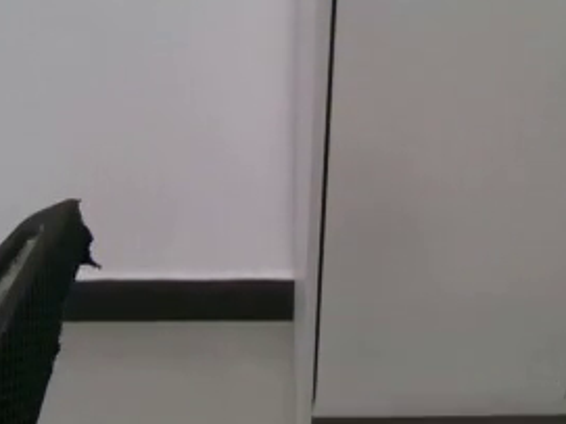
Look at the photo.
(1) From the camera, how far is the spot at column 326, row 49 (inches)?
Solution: 15.3 inches
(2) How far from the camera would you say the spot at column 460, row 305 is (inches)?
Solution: 20.7 inches
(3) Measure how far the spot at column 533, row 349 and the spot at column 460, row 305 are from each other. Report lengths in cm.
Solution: 9.0 centimeters
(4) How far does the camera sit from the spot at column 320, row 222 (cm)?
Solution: 46.6 centimeters
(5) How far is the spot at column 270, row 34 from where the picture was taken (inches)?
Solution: 25.5 inches
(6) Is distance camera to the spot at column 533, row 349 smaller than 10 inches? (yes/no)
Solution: no
